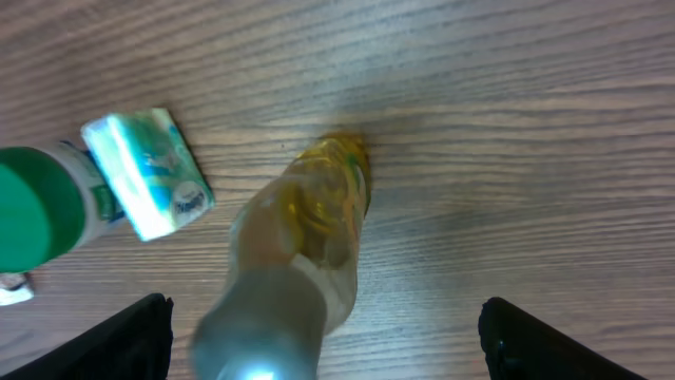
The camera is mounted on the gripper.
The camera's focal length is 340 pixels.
If the yellow bottle near 287,302 and the teal packet near 134,141 were packed into a tray keeping their left-to-right order from the photo, which end would the yellow bottle near 287,302 go in, left or right? right
In the picture, is moving to the teal packet near 134,141 from the centre a move away from or towards the right edge? away from
A robot ignoring depth compares the image sizes of the teal packet near 134,141 and the yellow bottle near 287,302. Would it underestimate or overestimate the true size of the yellow bottle near 287,302 relative to the teal packet near 134,141? overestimate
